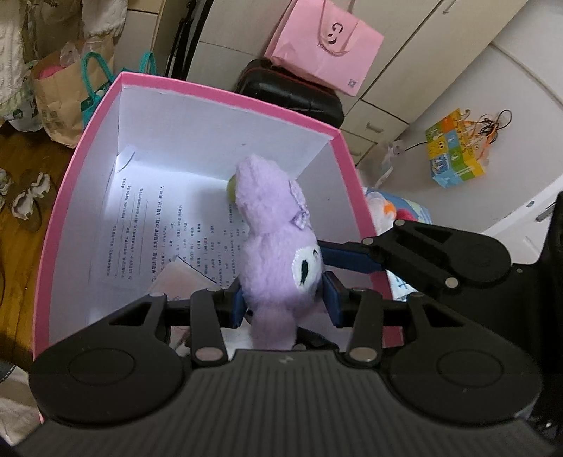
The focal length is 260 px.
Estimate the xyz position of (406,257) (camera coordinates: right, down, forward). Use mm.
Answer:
(71, 23, 140)

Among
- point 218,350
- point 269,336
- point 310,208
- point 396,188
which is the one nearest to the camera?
point 218,350

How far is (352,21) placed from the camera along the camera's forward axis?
24.98 inches

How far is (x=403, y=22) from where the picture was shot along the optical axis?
674mm

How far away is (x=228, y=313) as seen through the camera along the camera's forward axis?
0.321 ft

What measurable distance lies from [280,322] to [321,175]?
0.171m

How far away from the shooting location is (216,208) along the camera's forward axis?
260mm

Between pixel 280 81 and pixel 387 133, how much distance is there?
2.311 feet

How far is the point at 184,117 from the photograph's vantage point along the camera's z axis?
0.655ft

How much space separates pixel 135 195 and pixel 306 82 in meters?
0.733

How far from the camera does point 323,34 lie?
0.649 meters

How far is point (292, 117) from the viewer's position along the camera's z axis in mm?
220

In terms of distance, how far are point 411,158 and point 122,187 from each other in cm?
121.7

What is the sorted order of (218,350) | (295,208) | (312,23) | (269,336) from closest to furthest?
(218,350) < (269,336) < (295,208) < (312,23)

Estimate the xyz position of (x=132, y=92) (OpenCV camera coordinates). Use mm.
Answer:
(-120, -98, 165)

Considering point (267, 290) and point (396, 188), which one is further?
point (396, 188)

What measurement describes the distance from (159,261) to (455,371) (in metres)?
0.219

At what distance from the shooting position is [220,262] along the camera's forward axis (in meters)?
0.234

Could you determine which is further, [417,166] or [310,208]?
[417,166]

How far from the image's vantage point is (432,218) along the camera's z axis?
0.969 m

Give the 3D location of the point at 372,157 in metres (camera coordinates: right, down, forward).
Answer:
(0.452, -0.306, 1.271)

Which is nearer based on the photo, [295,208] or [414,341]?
[414,341]

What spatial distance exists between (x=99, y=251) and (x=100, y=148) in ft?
0.284
